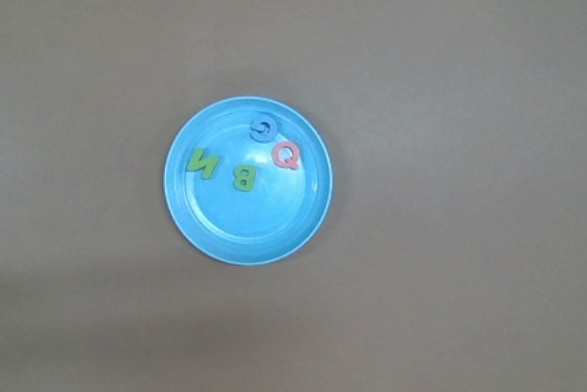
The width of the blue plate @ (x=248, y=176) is 20 cm.
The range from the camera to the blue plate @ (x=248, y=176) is 63 cm.
